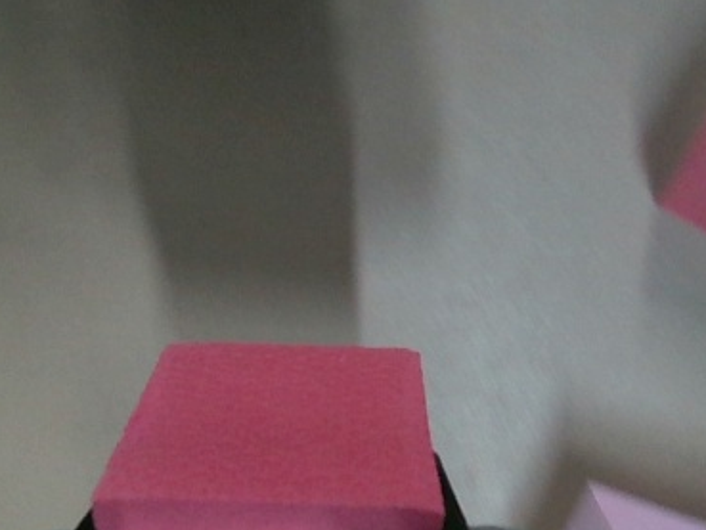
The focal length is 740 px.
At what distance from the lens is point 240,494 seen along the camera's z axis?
0.407 ft

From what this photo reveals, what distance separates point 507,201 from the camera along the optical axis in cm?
24.6

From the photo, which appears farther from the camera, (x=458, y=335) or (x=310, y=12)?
(x=458, y=335)

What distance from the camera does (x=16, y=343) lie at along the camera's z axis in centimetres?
26.3

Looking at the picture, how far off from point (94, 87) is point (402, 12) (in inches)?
4.09

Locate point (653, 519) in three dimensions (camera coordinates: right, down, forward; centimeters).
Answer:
(10.4, 8.8, 26.4)

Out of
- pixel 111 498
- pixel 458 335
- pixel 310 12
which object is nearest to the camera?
pixel 111 498

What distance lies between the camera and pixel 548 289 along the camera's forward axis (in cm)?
25.3

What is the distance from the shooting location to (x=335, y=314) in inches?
10.13

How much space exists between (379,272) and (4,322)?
5.30 inches

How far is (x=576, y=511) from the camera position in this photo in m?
0.274

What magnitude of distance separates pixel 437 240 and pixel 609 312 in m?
0.064

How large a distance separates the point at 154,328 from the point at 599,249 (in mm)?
155

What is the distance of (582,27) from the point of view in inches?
9.09

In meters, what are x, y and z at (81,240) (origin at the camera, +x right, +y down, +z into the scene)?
(-0.094, -0.009, 0.253)

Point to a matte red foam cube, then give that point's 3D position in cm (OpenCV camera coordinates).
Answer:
(270, 507), at (-1.3, 3.9, 12.2)

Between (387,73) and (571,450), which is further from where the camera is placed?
(571,450)

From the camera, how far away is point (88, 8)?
23.3 cm
